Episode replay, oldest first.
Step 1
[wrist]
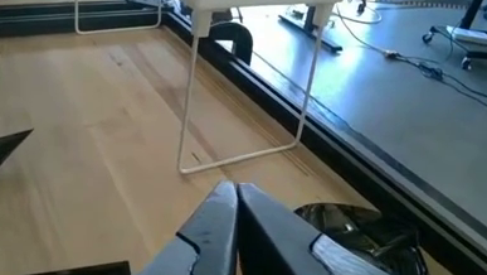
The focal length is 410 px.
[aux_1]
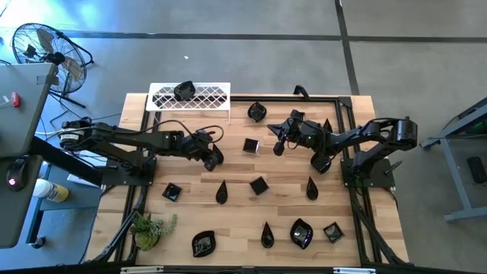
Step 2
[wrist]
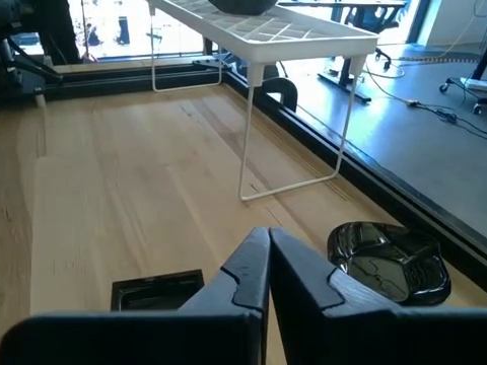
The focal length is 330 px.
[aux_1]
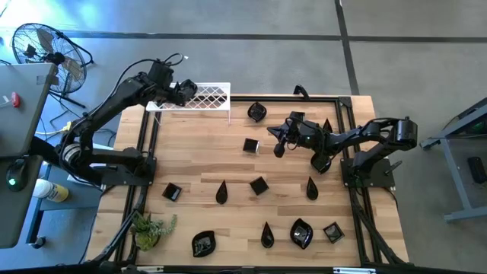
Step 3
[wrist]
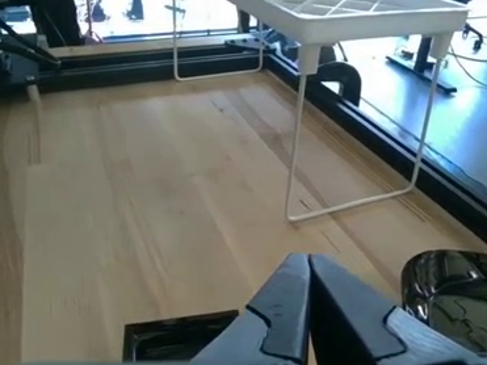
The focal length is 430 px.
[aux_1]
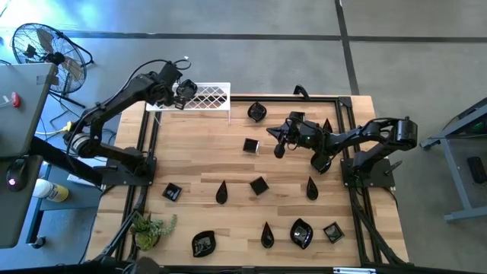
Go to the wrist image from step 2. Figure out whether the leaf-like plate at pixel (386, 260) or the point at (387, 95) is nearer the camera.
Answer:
leaf-like plate at pixel (386, 260)
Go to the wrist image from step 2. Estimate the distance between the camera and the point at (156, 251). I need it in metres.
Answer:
0.27
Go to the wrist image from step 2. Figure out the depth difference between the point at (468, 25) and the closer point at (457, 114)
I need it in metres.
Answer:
0.98
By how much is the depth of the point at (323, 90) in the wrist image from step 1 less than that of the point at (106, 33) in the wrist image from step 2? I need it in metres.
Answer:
0.43
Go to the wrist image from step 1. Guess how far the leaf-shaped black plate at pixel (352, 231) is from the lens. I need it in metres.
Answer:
0.28
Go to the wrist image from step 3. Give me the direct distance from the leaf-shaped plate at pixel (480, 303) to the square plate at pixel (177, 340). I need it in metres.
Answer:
0.18
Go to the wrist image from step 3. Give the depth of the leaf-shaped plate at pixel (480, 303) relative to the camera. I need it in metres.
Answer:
0.24
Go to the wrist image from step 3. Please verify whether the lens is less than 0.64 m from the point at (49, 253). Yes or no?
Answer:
yes
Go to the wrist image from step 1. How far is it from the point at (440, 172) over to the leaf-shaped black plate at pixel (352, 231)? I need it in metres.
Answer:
1.96
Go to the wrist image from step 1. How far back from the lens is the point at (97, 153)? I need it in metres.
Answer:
0.34
